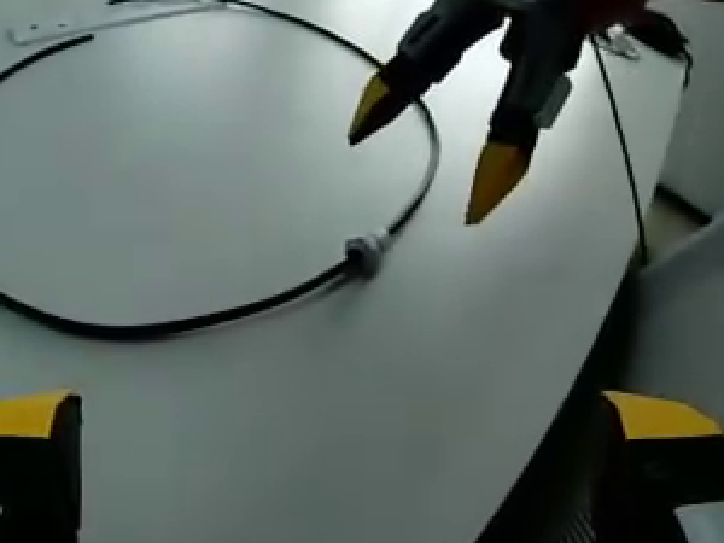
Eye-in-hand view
Looking at this photo, what's the depth of point (549, 331)? Reply in plain English.
=> Depth: 0.33 m.
Could you check if point (674, 56) is closer to the camera than 3 m? Answer yes or no.
=> Yes
Which is closer: point (684, 129), point (459, 211)? Reply in plain English.
=> That's point (459, 211).
